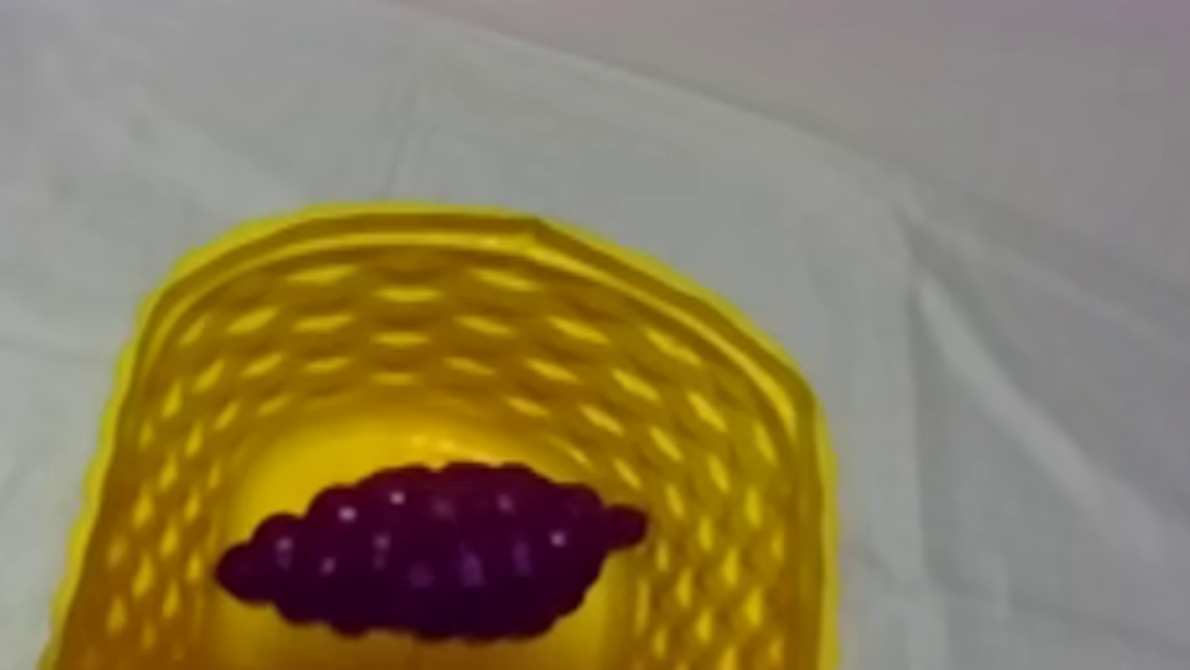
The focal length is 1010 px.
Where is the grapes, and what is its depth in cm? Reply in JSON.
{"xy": [435, 552], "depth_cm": 27.2}
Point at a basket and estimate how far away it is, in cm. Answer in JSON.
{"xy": [169, 516], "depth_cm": 25.5}
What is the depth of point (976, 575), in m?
0.372
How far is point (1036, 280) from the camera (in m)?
0.442
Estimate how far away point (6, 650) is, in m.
0.283
